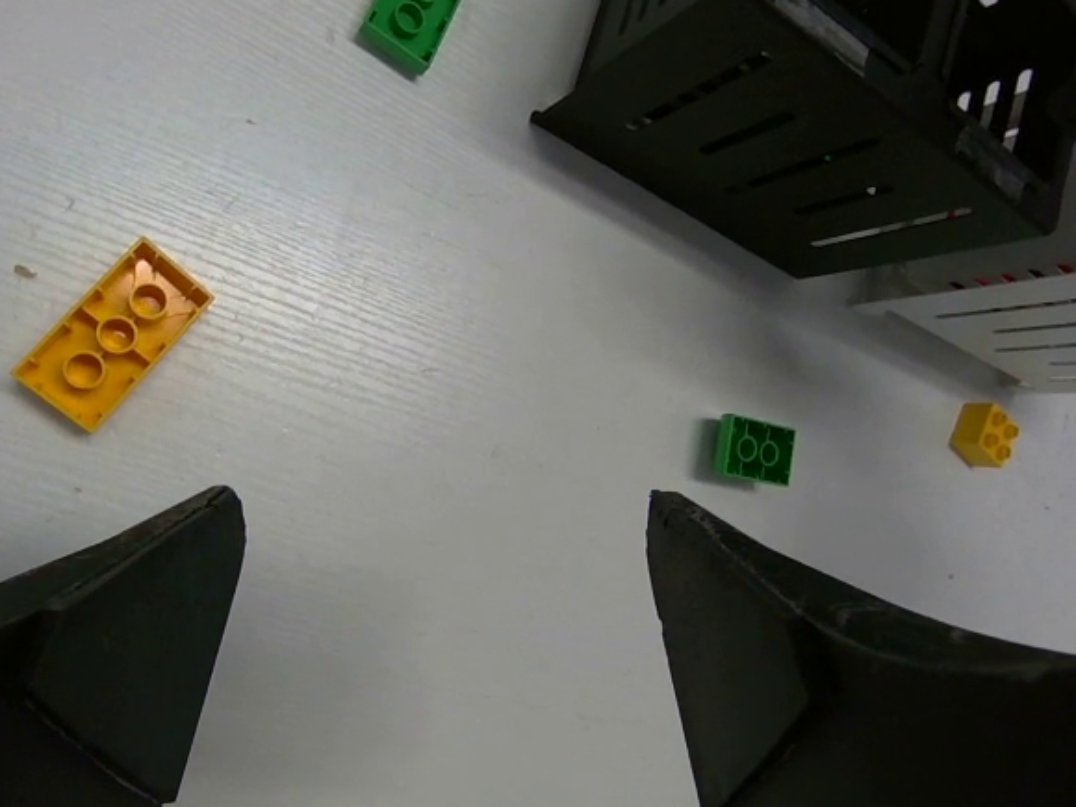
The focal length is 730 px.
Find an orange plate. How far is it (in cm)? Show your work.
Pixel: (108, 342)
Endpoints: (51, 403), (178, 265)
Apparent size = sqrt((178 - 51)^2 + (403 - 265)^2) = 188 px
Real size: about 6.4 cm
Distance from the camera = focal length * real size / apparent size = 730 * 6.4 / 188 = 24.9 cm
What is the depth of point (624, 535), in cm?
37.0
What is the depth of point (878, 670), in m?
0.06
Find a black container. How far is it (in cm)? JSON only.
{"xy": [843, 119], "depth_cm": 27.1}
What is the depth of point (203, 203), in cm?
28.1
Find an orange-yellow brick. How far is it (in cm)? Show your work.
Pixel: (984, 436)
Endpoints: (975, 467), (995, 405)
Apparent size = sqrt((995 - 975)^2 + (467 - 405)^2) = 65 px
Real size: about 4.3 cm
Distance from the camera = focal length * real size / apparent size = 730 * 4.3 / 65 = 48.3 cm
